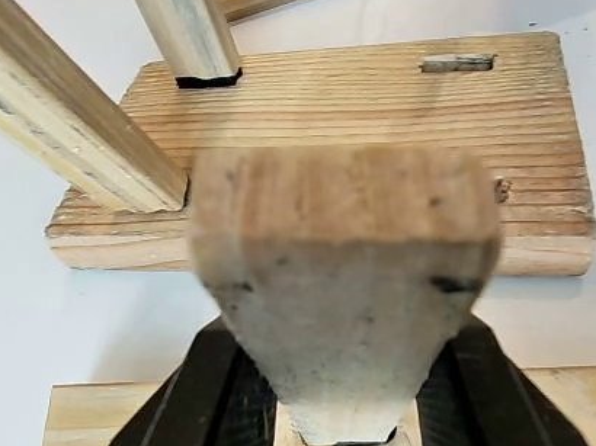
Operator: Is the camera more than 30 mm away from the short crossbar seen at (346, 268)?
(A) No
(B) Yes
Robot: (B) Yes
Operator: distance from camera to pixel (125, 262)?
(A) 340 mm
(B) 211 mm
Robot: (B) 211 mm
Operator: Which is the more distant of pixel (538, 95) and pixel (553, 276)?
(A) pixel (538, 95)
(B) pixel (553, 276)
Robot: (A) pixel (538, 95)
